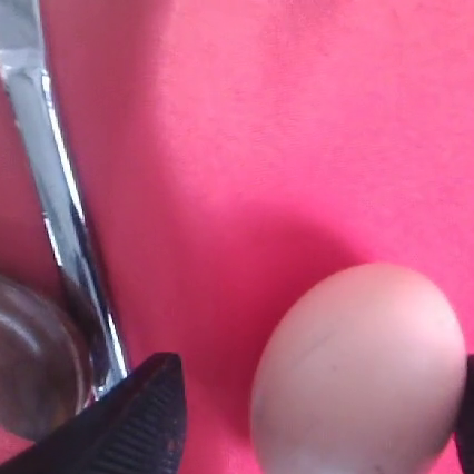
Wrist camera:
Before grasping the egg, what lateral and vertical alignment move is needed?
0.006 m right / 0.015 m up
